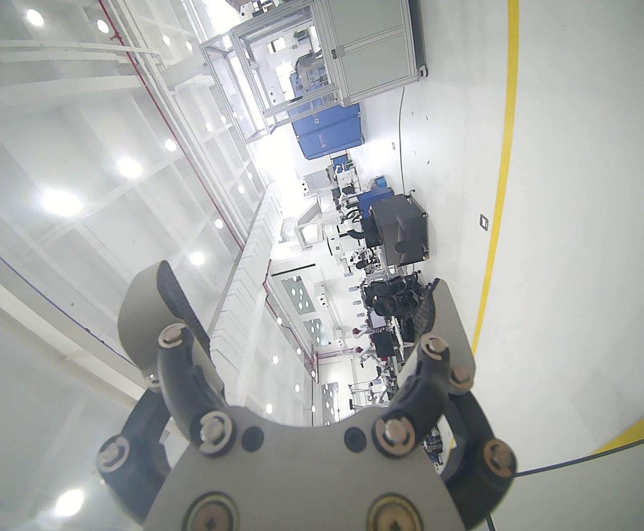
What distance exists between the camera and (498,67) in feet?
3.635

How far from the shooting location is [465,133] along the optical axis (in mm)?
1628

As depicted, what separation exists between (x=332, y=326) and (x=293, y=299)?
1.500m

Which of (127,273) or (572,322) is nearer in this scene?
(572,322)

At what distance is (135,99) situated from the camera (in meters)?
4.527

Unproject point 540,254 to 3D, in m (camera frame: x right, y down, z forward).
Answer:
(1.160, -0.069, 1.146)

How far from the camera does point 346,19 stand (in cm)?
167.8

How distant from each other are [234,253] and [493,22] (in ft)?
20.903

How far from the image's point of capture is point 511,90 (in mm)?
1069

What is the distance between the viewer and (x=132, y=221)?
157.65 inches

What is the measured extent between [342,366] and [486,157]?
24.067ft

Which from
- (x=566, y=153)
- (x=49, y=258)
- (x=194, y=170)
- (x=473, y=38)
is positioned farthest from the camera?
(x=194, y=170)

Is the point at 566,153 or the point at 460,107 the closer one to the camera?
the point at 566,153

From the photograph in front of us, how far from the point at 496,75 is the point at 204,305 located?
588.4cm

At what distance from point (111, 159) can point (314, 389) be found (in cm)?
782.6

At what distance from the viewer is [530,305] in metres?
1.325

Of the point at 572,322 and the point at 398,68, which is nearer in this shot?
the point at 572,322

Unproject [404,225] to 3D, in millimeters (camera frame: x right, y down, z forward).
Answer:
(1212, -549, 3064)

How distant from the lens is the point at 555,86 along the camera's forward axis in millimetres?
817

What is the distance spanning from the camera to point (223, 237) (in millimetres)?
6289

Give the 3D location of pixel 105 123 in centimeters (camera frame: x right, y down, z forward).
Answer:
(-345.6, -244.4, 382.5)

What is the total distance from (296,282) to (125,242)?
4.168 metres

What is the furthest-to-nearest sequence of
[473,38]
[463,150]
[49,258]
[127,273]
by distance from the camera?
[127,273] → [49,258] → [463,150] → [473,38]
